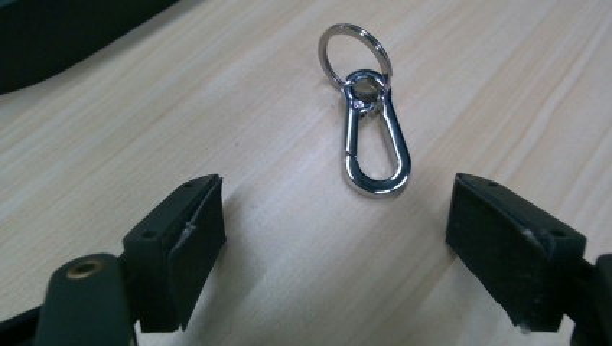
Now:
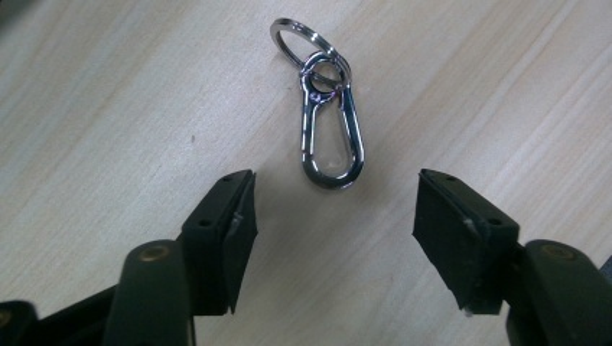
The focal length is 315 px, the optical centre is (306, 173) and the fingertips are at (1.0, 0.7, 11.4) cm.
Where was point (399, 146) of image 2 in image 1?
[446, 160]
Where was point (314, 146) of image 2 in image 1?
[357, 152]
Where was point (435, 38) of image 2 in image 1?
[466, 71]
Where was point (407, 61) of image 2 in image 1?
[443, 87]
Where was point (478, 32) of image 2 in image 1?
[507, 66]
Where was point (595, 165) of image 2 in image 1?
out of view
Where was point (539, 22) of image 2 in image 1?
[565, 59]
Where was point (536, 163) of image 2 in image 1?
[610, 184]
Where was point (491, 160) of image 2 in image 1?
[554, 178]
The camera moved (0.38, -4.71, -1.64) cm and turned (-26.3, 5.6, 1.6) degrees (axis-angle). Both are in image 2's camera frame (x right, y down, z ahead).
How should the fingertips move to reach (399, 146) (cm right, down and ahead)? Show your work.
Match in image 1: (446, 160)
Lens distortion: small
With the camera's turn undone = (446, 160) rotated by (26.3, -5.6, -1.6) degrees = (424, 1)
Shift in y = 1 - 146 = -145 px
Pixels from centre = 1 - 173 = -172 px
Depth = (focal length × move down - pixels from centre × move ahead) / shift = (315 × (-4.71) - (-172) × (-1.64)) / (-145) = (-1483.65 - 282.08) / (-145) = -1765.73 / (-145) = 12.2 cm
Right of the camera = (x - centre x) × depth / focal length = (399 - 306) × 12.2 / 315 = 3.6 cm
Down from the camera = (y - centre y) × depth / focal length = (146 - 173) × 12.2 / 315 = -1.0 cm
Offset = (right, down, depth) - fingertips = (3.6, -1.0, 12.2) - (1.0, 0.7, 11.4) = (2.6, -1.7, 0.8) cm
Between the fingers? maybe
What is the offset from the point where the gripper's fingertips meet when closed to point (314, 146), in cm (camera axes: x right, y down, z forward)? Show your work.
Match in image 1: (357, 152)
Lens distortion: small
With the camera's turn undone = (357, 152) rotated by (26.3, -5.6, -1.6) degrees = (328, -10)
Shift in y = -10 - 146 = -156 px
Pixels from centre = -10 - 173 = -183 px
Depth = (focal length × move down - pixels from centre × move ahead) / shift = (315 × (-4.71) - (-183) × (-1.64)) / (-156) = (-1483.65 - 300.12) / (-156) = -1783.77 / (-156) = 11.4 cm
Right of the camera = (x - centre x) × depth / focal length = (314 - 306) × 11.4 / 315 = 0.3 cm
Down from the camera = (y - centre y) × depth / focal length = (146 - 173) × 11.4 / 315 = -1.0 cm
Offset = (right, down, depth) - fingertips = (0.3, -1.0, 11.4) - (1.0, 0.7, 11.4) = (-0.7, -1.7, 0.0) cm
Between the fingers? maybe
